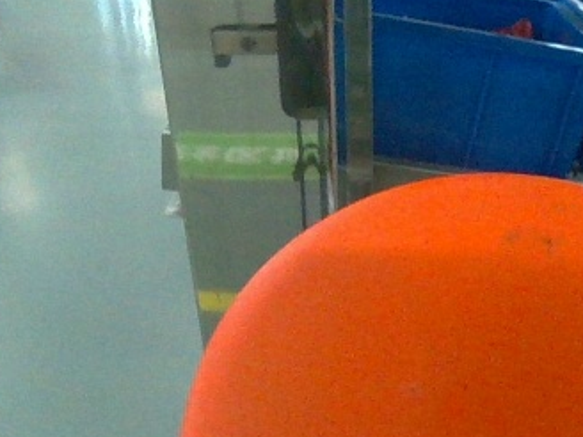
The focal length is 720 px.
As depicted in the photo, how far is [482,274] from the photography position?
0.251 ft

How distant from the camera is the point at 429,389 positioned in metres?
0.070

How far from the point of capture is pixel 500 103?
0.819 m

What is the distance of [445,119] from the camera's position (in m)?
0.837

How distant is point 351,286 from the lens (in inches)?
3.09

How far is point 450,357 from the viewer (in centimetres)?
7.2

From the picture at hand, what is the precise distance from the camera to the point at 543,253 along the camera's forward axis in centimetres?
7.7

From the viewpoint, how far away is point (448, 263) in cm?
7.8
